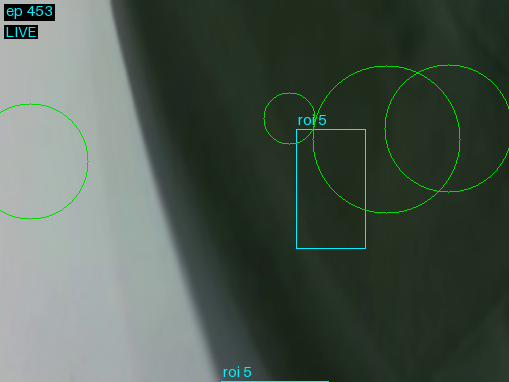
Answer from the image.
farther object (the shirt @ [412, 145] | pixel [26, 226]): The shirt @ [412, 145]
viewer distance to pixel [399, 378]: 8.5 inches
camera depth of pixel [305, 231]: 7.9 inches
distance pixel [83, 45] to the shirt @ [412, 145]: 3.6 inches
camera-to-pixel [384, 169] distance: 8.6 inches
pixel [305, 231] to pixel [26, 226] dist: 2.6 inches
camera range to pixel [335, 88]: 8.3 inches
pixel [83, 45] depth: 6.9 inches
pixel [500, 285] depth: 9.4 inches
